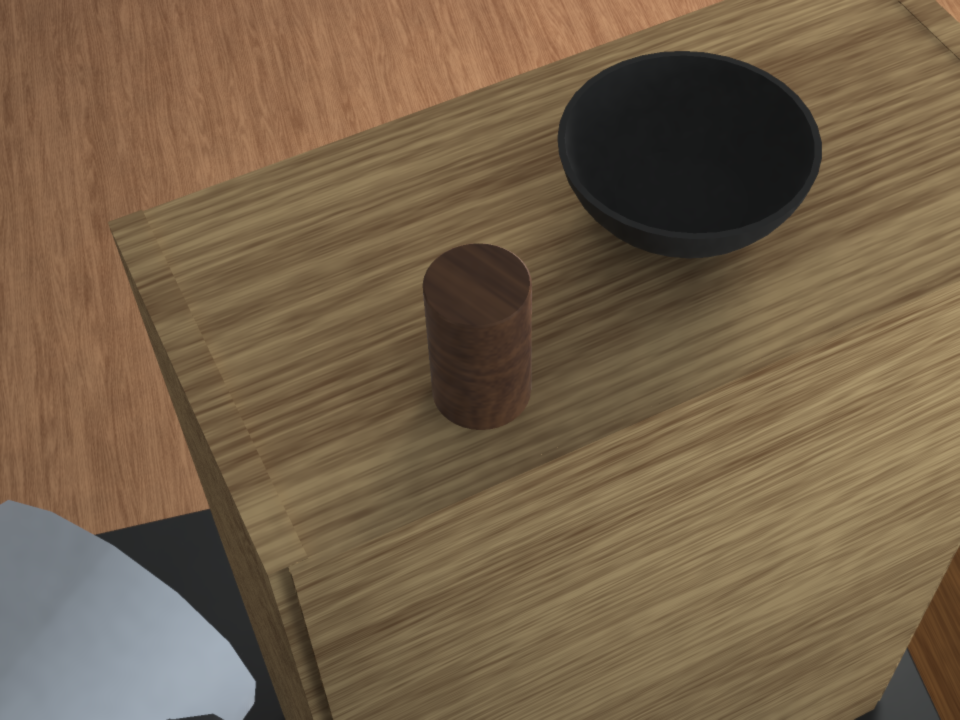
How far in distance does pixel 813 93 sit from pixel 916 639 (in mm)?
983

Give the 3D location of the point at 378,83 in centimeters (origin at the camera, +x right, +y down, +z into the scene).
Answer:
(-17.1, -46.7, 237.5)

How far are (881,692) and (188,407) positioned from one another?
2.092 feet

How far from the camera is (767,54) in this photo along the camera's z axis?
0.66 metres

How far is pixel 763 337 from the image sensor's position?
0.56 meters

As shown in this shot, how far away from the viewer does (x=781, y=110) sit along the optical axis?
59.2 cm

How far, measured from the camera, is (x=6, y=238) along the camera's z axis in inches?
86.22

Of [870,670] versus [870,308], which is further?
[870,670]

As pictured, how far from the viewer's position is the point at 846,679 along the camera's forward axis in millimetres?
942

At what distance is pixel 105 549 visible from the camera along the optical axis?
1.203 feet

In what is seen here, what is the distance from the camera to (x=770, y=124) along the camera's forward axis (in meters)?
0.60

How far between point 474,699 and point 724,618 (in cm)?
15.4

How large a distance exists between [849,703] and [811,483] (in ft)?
1.29

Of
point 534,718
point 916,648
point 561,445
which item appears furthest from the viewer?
point 916,648

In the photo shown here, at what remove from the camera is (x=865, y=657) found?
3.030 ft

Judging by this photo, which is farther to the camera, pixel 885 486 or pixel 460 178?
pixel 885 486

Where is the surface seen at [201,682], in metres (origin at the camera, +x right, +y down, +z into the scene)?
(-0.074, 0.085, 0.371)
